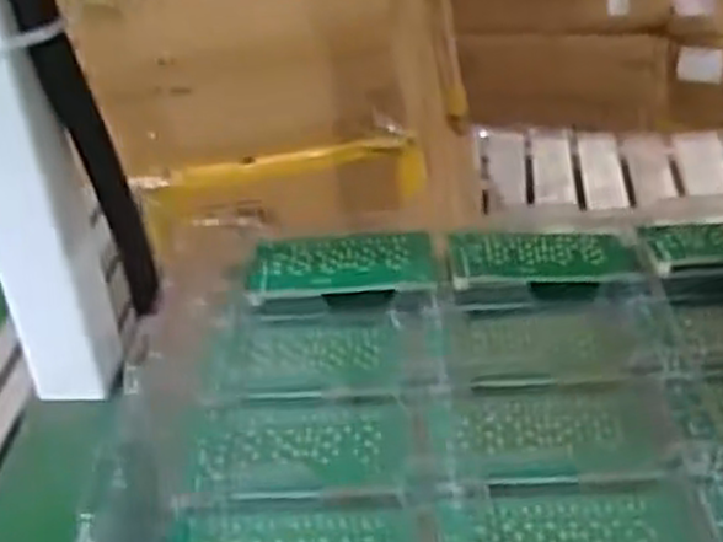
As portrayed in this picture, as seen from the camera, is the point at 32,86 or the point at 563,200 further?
the point at 563,200

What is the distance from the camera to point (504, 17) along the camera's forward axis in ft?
7.49

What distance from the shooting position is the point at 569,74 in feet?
7.42

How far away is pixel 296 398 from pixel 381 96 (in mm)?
536

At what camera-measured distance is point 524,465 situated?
17.81 inches

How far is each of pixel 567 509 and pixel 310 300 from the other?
19.9 cm

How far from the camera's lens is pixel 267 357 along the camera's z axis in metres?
0.54

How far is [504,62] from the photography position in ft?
7.58

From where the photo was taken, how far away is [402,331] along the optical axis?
54.2 cm

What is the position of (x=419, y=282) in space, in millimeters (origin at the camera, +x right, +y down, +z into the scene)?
(34, 6, 565)

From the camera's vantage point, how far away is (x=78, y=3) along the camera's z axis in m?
0.93

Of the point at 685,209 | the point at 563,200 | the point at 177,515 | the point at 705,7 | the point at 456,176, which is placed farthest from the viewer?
the point at 705,7

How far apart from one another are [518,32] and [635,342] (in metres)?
1.86

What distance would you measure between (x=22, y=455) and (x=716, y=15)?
2090mm

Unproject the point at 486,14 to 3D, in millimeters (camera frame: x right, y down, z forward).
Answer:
(290, -598, 2282)

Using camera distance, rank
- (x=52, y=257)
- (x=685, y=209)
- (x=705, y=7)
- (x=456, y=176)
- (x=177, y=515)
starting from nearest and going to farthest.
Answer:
1. (x=177, y=515)
2. (x=52, y=257)
3. (x=685, y=209)
4. (x=456, y=176)
5. (x=705, y=7)

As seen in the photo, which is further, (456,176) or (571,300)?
(456,176)

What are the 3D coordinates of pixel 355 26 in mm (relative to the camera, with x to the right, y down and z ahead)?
(-5, -236, 953)

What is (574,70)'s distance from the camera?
7.382 ft

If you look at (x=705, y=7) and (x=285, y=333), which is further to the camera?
(x=705, y=7)

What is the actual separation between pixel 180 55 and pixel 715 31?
166.1 centimetres

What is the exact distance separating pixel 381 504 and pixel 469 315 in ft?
0.46

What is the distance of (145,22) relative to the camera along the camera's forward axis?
37.32 inches
